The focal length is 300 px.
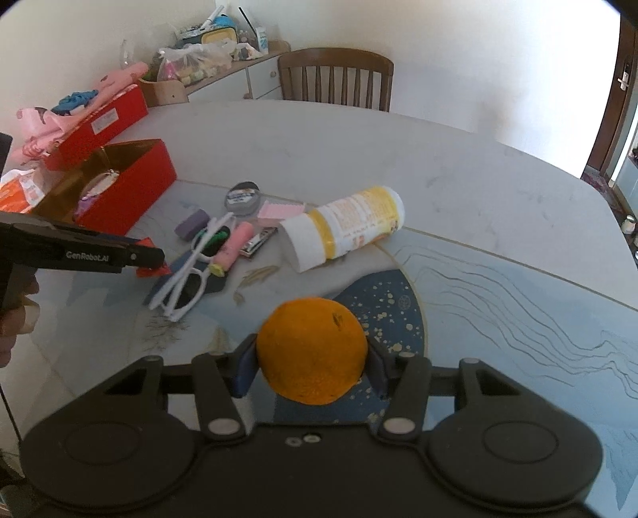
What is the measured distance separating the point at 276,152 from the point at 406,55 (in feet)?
2.782

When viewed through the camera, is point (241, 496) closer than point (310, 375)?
Yes

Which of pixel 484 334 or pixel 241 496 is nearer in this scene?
pixel 241 496

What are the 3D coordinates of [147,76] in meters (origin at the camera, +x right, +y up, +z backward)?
(-0.506, 0.596, -0.645)

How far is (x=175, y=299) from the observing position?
0.765ft

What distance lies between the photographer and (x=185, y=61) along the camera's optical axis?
2.071 ft

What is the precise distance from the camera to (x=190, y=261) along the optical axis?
9.64 inches

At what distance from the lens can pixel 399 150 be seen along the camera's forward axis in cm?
37.7

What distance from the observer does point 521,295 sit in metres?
0.220

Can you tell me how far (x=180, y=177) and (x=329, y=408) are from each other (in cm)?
36.2

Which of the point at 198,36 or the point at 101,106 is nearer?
the point at 101,106

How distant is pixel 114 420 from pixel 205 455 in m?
0.024

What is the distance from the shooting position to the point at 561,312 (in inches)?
8.00

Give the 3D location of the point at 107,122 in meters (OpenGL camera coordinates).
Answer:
(-0.507, 0.369, -0.525)

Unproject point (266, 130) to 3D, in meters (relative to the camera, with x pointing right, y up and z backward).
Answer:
(-0.078, 0.234, -0.445)

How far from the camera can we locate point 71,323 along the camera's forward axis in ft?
0.760

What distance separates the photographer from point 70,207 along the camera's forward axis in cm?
35.7

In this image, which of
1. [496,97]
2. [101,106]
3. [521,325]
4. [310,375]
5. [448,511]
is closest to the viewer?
[448,511]

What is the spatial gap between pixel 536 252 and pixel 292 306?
276 millimetres

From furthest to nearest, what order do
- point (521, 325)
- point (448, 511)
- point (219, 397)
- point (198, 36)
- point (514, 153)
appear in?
point (198, 36)
point (514, 153)
point (521, 325)
point (219, 397)
point (448, 511)

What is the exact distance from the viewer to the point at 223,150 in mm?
415

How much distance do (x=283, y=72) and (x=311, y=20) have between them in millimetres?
255

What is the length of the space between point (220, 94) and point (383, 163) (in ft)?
2.216
